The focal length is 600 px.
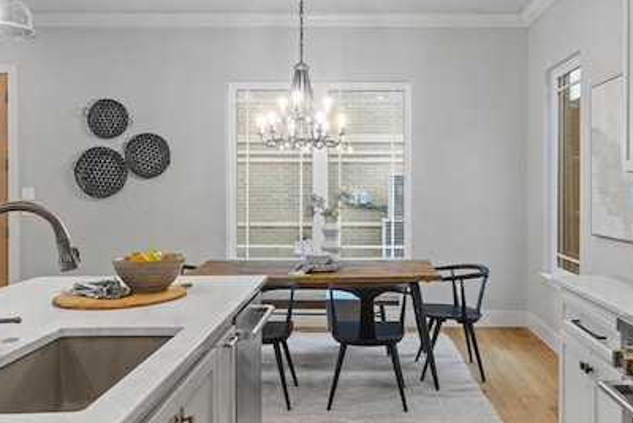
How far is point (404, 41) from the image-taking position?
17.8 feet

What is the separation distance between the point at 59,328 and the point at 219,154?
153 inches

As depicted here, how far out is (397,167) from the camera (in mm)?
5552

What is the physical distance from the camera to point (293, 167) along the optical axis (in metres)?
5.61

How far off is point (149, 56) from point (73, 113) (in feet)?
2.82

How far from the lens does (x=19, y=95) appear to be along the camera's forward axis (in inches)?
222

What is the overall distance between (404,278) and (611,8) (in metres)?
2.08

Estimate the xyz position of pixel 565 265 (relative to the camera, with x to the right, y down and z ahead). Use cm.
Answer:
(199, 43, 467)

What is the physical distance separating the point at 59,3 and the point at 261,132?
233 cm

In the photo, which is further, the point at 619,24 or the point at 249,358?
the point at 619,24

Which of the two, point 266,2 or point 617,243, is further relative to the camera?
point 266,2

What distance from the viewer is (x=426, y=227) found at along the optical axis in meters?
5.49

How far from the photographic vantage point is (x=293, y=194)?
5.62 m

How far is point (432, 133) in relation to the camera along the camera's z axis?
5.44 metres

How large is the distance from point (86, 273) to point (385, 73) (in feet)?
10.8

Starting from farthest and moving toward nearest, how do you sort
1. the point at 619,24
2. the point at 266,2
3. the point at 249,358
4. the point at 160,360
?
the point at 266,2
the point at 619,24
the point at 249,358
the point at 160,360

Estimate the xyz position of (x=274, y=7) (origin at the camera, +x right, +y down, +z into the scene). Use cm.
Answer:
(-35, -176, 518)

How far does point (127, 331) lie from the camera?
1.77 meters

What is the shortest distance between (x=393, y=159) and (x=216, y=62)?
6.08ft

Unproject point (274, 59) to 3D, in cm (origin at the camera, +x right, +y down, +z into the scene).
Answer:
(-38, -140, 553)

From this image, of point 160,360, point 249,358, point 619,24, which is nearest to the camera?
point 160,360

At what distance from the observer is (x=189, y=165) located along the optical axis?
5.60m

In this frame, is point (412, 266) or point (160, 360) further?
point (412, 266)
